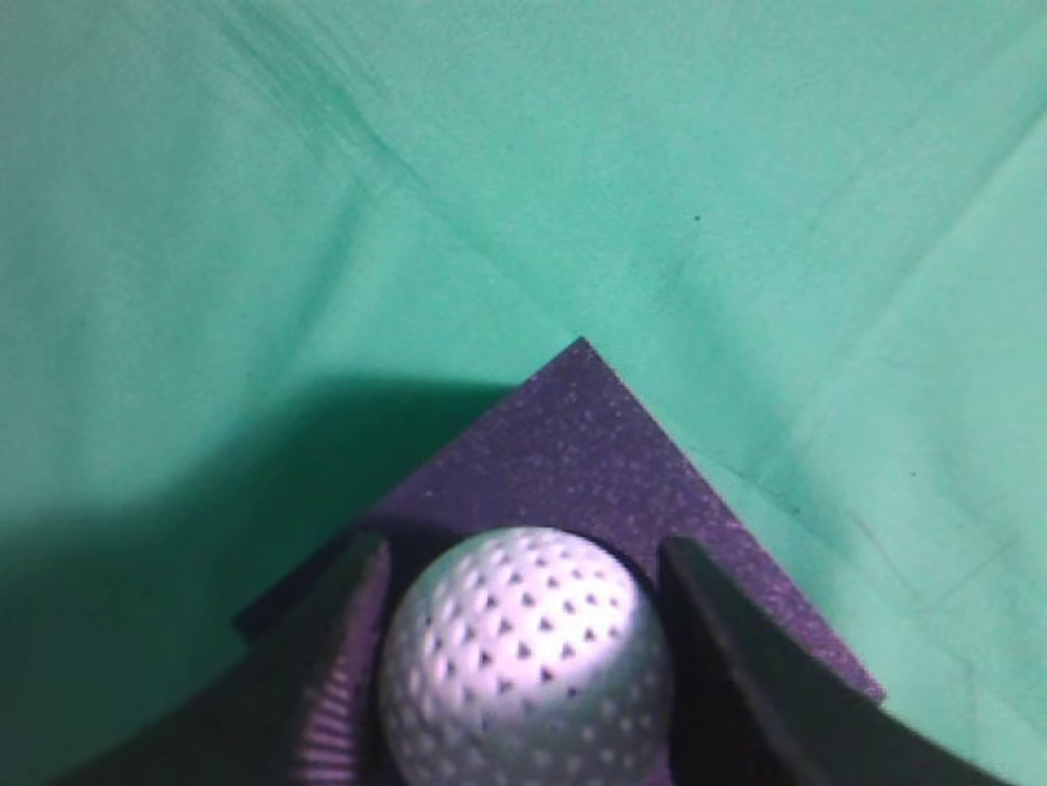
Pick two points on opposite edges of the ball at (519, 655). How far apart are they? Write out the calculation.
True size ~ 3.7 cm
Opposite edges: (381, 655), (666, 655)
Apparent size = 666 - 381 = 285 px
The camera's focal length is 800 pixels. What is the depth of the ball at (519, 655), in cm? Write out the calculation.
Depth = focal length * true size / apparent size = 800 * 3.7 / 285 = 10.4 cm
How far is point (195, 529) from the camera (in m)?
0.236
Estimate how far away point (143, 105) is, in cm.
26.2
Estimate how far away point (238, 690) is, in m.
0.077
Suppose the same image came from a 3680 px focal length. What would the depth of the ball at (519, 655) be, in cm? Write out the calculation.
Depth = focal length * true size / apparent size = 3680 * 3.7 / 285 = 47.8 cm
